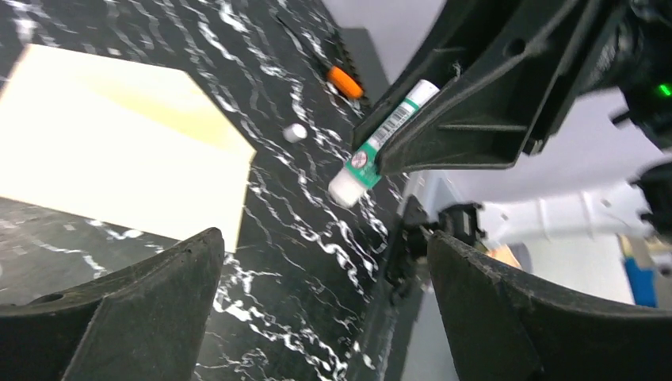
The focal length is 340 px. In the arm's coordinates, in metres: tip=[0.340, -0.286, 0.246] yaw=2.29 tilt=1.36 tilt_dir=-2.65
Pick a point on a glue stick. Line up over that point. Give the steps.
Glue stick: at (357, 176)
Spot straight below the gripper: (134, 281)
Error right in the image ~ 0.022 m
Error up in the image ~ 0.035 m
Image right, in the arm's axes = (cos(yaw), sin(yaw)) = (cos(2.29), sin(2.29)) = (-0.659, 0.752)
Image up, in the arm's axes = (-sin(yaw), cos(yaw)) = (-0.752, -0.659)
Move = error right * image right + error up * image up = 0.022 * (-0.659, 0.752) + 0.035 * (-0.752, -0.659) = (-0.041, -0.007) m
New position = tip + move = (0.340, -0.286) + (-0.041, -0.007) = (0.299, -0.293) m
Distance to move = sqrt((-0.041)**2 + (-0.007)**2) = 0.042 m
Lined up before moving (within 0.02 m)? 0.042 >= 0.02, so no
